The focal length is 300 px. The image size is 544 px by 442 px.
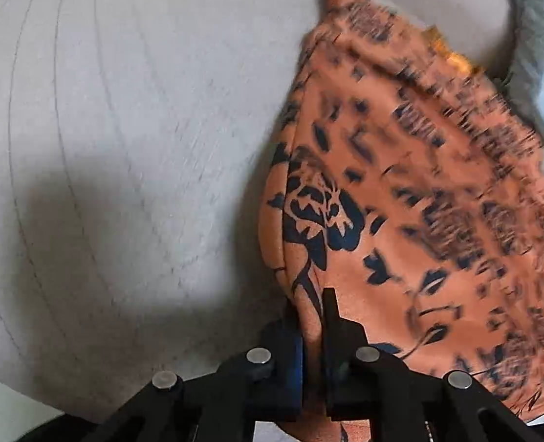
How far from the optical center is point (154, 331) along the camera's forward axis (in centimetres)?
12.5

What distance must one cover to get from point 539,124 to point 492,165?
0.374m

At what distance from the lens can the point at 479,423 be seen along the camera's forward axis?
4.1 cm

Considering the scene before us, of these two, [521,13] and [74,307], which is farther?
[521,13]

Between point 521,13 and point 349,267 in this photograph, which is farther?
point 521,13

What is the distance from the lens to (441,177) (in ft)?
0.767

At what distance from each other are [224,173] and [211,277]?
5.9cm

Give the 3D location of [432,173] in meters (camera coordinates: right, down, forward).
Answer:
(0.136, -0.041, 0.230)

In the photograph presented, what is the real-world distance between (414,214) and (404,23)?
0.367 m

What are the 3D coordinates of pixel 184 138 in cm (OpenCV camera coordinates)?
(-5.2, -4.8, 16.8)

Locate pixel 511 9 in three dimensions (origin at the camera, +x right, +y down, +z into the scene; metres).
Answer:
(0.545, -0.510, 0.404)

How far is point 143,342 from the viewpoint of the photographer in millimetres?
122

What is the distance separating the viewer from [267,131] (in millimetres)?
193

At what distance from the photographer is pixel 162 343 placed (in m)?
0.125

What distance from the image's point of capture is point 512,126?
39.7 cm

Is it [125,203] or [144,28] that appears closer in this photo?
[125,203]

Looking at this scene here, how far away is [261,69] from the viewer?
216 mm

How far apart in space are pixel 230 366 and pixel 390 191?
164 millimetres

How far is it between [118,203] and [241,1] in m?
0.245

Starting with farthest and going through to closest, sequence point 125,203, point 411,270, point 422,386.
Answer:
point 411,270
point 125,203
point 422,386

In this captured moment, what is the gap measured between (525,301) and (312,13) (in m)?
0.403

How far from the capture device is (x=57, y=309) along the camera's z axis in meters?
0.111

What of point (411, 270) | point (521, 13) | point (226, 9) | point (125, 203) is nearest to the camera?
point (125, 203)
